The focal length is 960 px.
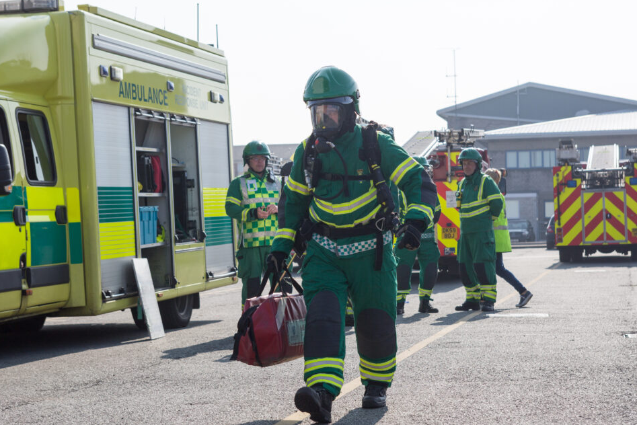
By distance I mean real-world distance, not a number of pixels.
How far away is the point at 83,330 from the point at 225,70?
371 cm

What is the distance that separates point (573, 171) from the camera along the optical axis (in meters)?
22.3

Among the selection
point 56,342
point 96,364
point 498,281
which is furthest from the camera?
point 498,281

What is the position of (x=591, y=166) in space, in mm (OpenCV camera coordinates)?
(6526, -1101, 22904)

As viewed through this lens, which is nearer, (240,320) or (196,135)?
(240,320)

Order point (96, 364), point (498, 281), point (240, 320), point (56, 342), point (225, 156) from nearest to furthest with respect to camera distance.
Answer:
point (240, 320) → point (96, 364) → point (56, 342) → point (225, 156) → point (498, 281)

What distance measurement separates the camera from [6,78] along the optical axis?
8631mm

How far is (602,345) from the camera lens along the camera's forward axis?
7.95 m

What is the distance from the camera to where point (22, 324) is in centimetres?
1082

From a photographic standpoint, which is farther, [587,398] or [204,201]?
[204,201]

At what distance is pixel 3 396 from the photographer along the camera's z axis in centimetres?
659

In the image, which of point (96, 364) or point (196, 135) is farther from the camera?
point (196, 135)

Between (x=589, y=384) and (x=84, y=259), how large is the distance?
496 centimetres

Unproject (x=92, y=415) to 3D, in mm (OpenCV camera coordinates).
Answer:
(-1348, 1213, 5711)

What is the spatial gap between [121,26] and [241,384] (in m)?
4.71

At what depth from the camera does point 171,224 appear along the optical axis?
10465 millimetres

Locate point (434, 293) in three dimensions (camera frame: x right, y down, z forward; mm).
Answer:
(1767, 1238, 14640)

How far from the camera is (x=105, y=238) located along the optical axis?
9.25m

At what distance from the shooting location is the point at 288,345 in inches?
218

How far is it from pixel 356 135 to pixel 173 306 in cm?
578

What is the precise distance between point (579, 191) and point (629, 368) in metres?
16.0

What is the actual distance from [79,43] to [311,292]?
4653 millimetres

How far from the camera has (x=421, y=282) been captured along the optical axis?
38.0ft
